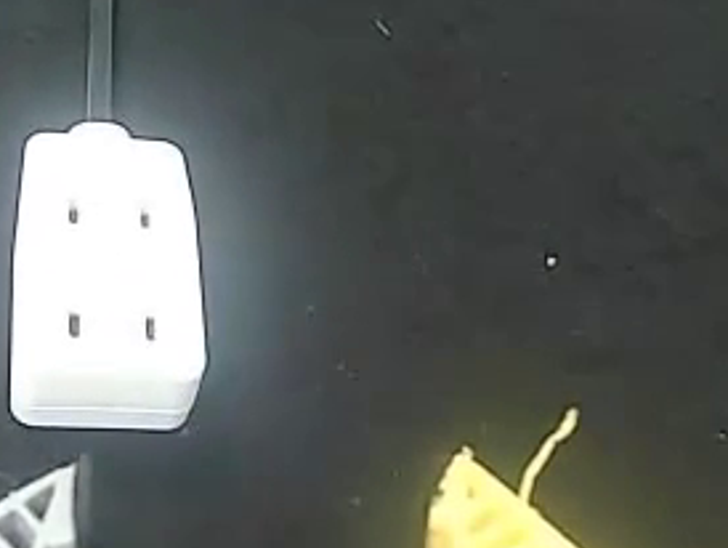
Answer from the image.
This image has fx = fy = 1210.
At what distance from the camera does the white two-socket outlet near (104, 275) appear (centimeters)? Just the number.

19.2

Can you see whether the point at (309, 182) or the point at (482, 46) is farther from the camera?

point at (482, 46)

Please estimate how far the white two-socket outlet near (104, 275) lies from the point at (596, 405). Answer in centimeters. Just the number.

10.6

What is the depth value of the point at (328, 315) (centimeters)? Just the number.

23.4

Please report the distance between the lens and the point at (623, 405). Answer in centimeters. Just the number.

24.9

